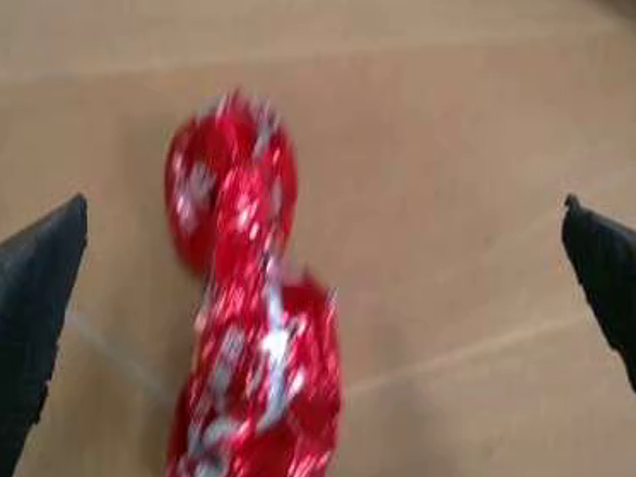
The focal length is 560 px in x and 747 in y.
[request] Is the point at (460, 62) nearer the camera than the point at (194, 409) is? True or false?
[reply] False.
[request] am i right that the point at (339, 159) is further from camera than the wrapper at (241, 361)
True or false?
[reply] True.
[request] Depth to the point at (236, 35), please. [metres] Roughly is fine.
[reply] Depth: 0.29 m.
